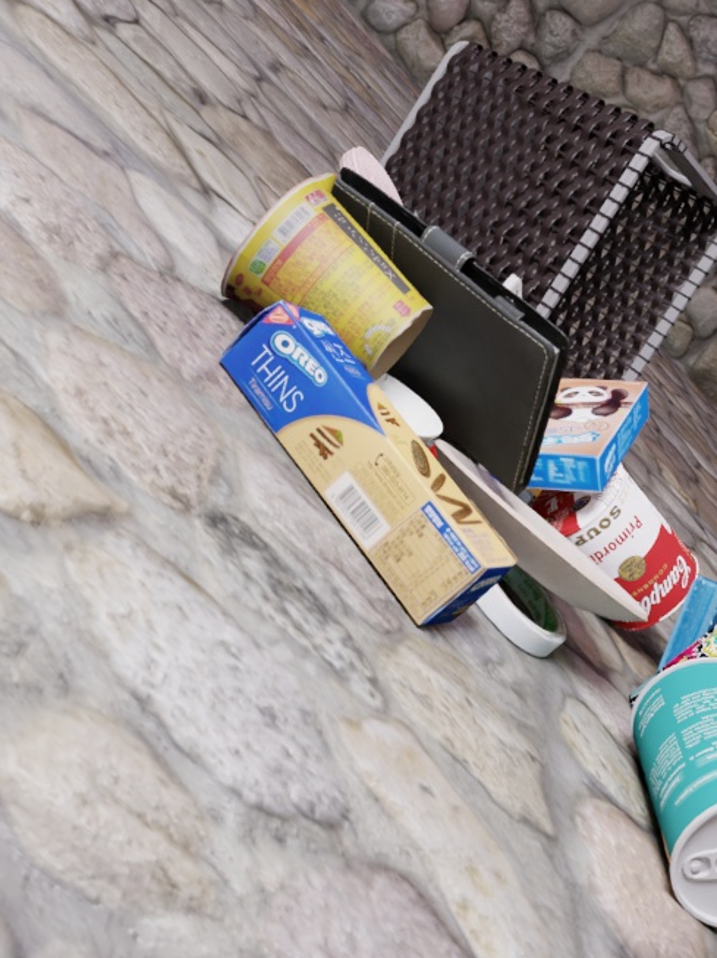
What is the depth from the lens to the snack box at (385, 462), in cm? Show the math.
Edges: (259, 315), (474, 603)
True span parallel to the image plane ≈ 21.3 cm
Span in the image = sqrt((474 - 259)^2 + (603 - 315)^2) = 359 px
Focal length ≈ 1350 px
Distance from the camera = focal length * true span / span in the image = 1350 * 21.3 / 359 = 80.1 cm
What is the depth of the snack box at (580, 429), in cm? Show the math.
Edges: (512, 485), (646, 385)
True span parallel to the image plane ≈ 13.0 cm
Span in the image = sqrt((646 - 512)^2 + (485 - 385)^2) = 167 px
Distance from the camera = focal length * true span / span in the image = 1350 * 13.0 / 167 = 105.1 cm
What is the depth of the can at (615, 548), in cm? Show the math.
Edges: (552, 491), (649, 628)
True span parallel to the image plane ≈ 13.3 cm
Span in the image = sqrt((649 - 552)^2 + (628 - 491)^2) = 168 px
Distance from the camera = focal length * true span / span in the image = 1350 * 13.3 / 168 = 106.9 cm
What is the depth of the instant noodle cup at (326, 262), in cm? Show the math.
Edges: (259, 220), (418, 334)
True span parallel to the image plane ≈ 12.8 cm
Span in the image = sqrt((418 - 259)^2 + (334 - 220)^2) = 196 px
Distance from the camera = focal length * true span / span in the image = 1350 * 12.8 / 196 = 88.2 cm
